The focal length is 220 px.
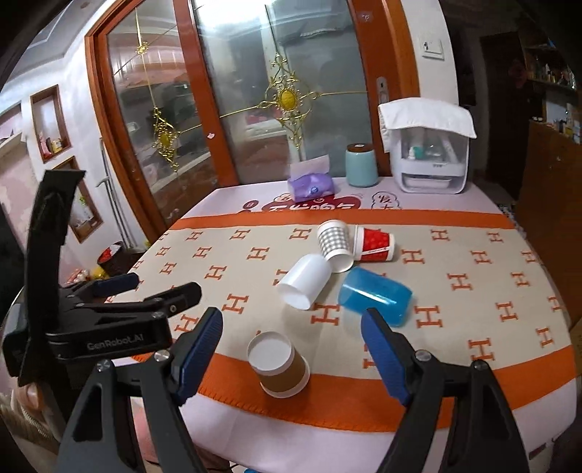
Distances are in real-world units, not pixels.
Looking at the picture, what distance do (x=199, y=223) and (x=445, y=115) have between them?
86.1 centimetres

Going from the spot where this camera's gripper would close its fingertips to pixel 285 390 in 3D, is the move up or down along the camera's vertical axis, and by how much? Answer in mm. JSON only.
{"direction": "down", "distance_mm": 141}

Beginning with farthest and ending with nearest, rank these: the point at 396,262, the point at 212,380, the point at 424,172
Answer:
the point at 424,172
the point at 396,262
the point at 212,380

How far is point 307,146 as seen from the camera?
0.815 metres

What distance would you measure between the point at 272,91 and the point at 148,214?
1116 millimetres

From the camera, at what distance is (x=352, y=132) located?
736 mm

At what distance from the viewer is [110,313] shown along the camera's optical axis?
0.098 m

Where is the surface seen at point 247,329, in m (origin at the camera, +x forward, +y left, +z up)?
(0.359, 0.075, -0.134)

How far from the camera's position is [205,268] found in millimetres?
512

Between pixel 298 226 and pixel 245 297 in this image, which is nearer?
pixel 245 297

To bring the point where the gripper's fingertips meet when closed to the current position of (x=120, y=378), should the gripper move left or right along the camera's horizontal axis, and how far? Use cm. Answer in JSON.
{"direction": "left", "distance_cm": 7.4}

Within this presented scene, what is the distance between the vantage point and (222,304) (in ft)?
1.357

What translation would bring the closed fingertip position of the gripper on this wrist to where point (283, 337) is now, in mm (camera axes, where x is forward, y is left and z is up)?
(114, 11, -64)

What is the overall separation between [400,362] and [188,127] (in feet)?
3.884

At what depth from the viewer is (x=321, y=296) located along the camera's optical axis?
1.269 feet

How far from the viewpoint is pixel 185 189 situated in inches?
52.10

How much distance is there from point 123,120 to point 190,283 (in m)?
1.430

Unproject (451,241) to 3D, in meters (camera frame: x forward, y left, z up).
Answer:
(0.418, -0.369, 0.020)

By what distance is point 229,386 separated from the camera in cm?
27.6

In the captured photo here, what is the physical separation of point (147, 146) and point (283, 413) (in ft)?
5.049

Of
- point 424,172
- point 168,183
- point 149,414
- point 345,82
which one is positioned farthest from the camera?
point 168,183

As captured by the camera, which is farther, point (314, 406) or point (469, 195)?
point (469, 195)

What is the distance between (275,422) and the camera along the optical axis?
0.741 ft

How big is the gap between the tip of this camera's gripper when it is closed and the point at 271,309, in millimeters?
265

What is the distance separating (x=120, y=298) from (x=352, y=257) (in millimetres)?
609

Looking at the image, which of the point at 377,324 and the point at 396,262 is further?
the point at 396,262

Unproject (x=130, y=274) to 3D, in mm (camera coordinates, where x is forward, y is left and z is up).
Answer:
(196, 177, -26)
